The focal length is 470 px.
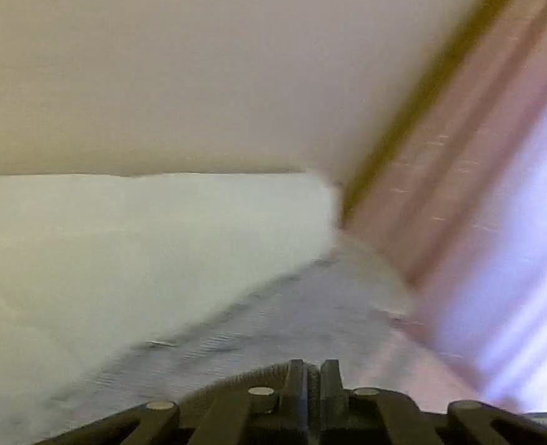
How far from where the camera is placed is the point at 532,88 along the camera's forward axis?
1.353 metres

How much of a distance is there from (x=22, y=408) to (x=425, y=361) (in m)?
1.026

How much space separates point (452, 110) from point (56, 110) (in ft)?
4.331

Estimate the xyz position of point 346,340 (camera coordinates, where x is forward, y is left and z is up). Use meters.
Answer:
(1.052, -0.170, -0.274)

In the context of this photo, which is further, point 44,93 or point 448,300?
point 448,300

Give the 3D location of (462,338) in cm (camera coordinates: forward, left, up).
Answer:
(152.9, -67.3, -40.7)

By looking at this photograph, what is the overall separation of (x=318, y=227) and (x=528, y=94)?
884 millimetres

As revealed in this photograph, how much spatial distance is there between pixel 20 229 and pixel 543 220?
4.885 feet

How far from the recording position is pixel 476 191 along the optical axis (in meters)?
1.469

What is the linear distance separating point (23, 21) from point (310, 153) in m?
0.823

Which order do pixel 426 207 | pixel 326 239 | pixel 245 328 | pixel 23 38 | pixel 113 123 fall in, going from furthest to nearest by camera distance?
pixel 426 207, pixel 326 239, pixel 245 328, pixel 113 123, pixel 23 38

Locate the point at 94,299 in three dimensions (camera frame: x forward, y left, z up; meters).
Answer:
(0.557, 0.229, -0.093)

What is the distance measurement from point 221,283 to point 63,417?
0.382 metres

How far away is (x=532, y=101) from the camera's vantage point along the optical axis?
135.7 cm

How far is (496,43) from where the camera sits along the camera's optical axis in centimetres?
139.8

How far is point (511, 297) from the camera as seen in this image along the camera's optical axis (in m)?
1.439

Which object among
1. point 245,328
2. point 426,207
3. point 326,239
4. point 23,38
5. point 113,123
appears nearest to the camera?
point 23,38

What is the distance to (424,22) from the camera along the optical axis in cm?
118.7

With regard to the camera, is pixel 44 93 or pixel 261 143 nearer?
pixel 44 93

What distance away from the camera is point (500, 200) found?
56.47 inches

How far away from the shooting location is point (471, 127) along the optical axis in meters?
1.461

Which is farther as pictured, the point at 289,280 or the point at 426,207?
the point at 426,207

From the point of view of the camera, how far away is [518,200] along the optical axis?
1.406m
